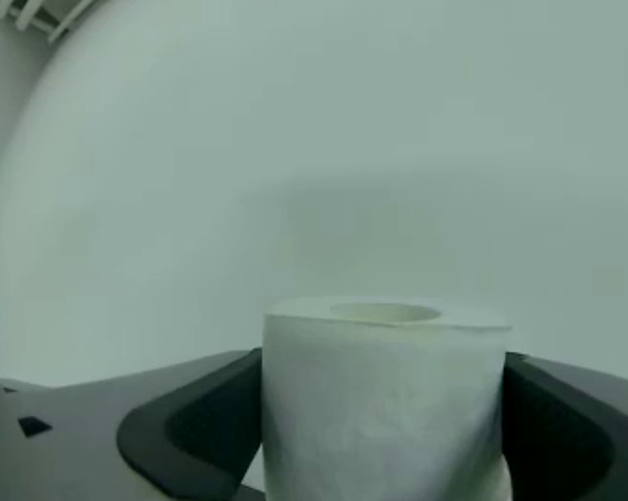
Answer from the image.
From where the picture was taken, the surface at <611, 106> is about 5.4 in away.
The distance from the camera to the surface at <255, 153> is 10.9 in.
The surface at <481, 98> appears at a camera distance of 7.4 in.
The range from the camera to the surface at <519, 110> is 6.8 in.
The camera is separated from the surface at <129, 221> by 13.6 in.
